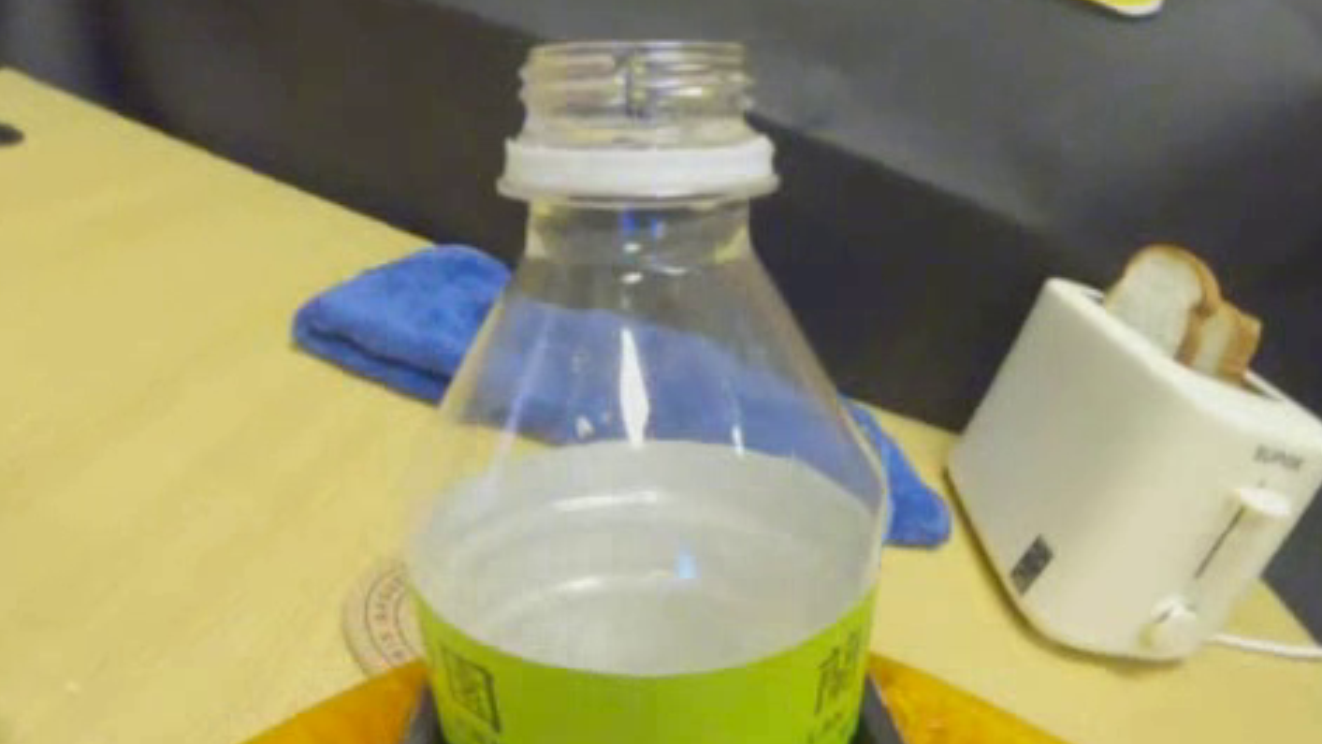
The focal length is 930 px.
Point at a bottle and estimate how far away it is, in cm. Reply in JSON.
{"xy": [649, 498], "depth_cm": 9.8}
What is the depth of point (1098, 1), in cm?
52.8
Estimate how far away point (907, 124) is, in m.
0.59
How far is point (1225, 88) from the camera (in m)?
0.51
